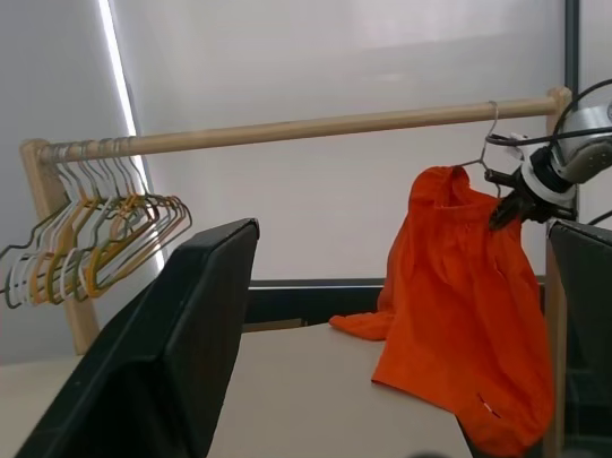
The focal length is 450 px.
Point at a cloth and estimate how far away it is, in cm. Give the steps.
Pixel: (458, 318)
Edge pixels: (421, 398), (520, 242)
Size in the image = √((520 − 421)² + (398 − 242)²) = 185 px
Real size ≈ 22.6 cm
Depth = focal length × real size ÷ size in the image = 450 × 22.6 ÷ 185 = 55.0 cm
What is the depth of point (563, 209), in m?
0.507
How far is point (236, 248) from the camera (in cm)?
8.9
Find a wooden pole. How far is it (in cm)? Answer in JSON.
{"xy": [46, 187], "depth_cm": 65.4}
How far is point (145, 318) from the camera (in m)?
0.066
